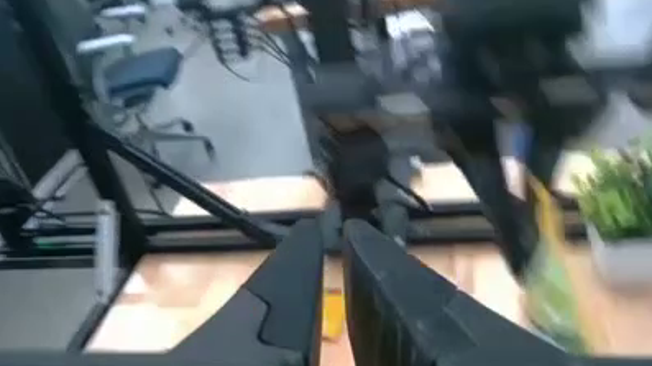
From the camera, how far is the spot at [110, 205]? No need to be exact.
From where the picture was taken, the spot at [110, 205] is about 78 cm away.
Quick one: depth of the spot at [248, 18]? No need to be exact.
The spot at [248, 18] appears at a camera distance of 207 cm.
Give me the range from the camera to the spot at [248, 173]. No need to be exact.
From the viewpoint of this photo, the spot at [248, 173] is 263 cm away.
Report the depth value at the spot at [329, 355]. No need to be exact.
The image puts the spot at [329, 355] at a depth of 61 cm.
Check whether the spot at [51, 51] lies at a greater depth than the spot at [398, 340]. (Y/N)
Y
Estimate, in the real 3D scene, the distance from the spot at [248, 173] to the spot at [110, 205]. No need to be exact.
Measured point to point, the spot at [248, 173] and the spot at [110, 205] are 185 cm apart.
Checking: how far is the spot at [644, 15] from my camera right now? No need to be exact.
The spot at [644, 15] has a depth from the camera of 311 cm.
